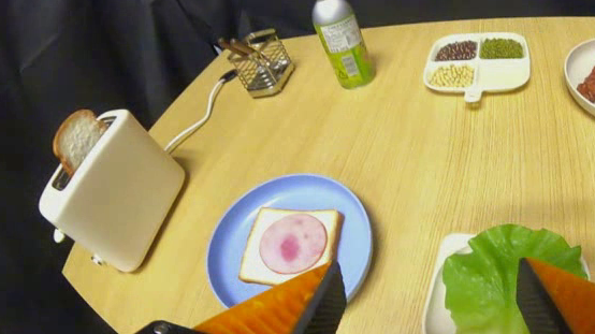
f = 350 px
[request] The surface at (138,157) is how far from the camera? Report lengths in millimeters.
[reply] About 478 mm.
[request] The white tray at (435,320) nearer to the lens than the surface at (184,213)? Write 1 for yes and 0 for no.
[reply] 1
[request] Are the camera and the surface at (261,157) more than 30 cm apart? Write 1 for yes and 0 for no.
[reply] 1
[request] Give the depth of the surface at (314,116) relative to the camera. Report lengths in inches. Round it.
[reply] About 22 in.
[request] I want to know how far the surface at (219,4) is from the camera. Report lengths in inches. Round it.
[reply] About 41 in.
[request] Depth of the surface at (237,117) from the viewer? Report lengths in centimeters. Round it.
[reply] About 65 cm.
